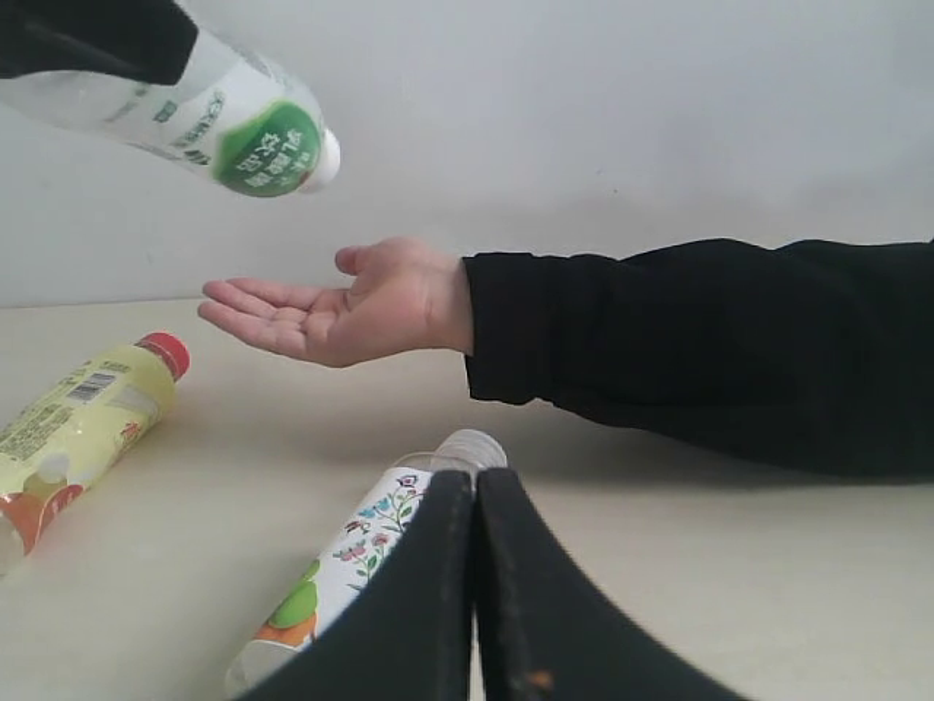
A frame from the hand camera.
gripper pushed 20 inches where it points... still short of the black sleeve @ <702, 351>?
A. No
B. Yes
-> A
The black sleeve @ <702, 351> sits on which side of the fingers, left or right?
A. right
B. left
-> A
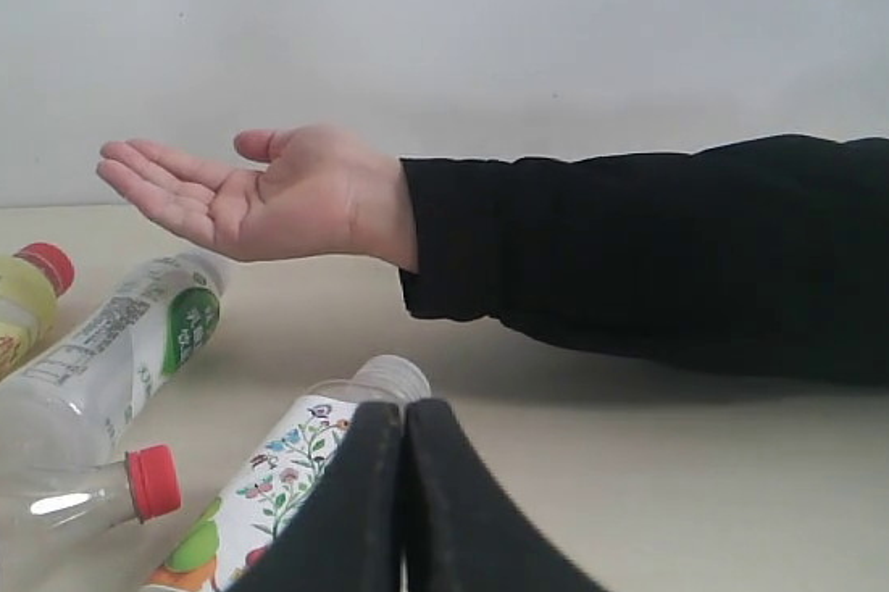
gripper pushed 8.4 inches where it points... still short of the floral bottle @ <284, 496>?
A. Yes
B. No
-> B
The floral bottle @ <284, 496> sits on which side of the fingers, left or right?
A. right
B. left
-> B
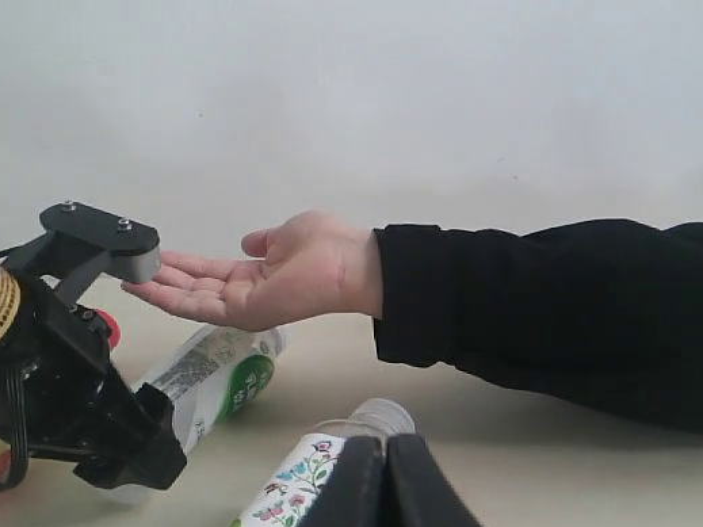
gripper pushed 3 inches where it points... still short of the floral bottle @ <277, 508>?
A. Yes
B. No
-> A
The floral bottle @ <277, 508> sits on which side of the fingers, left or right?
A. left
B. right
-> A
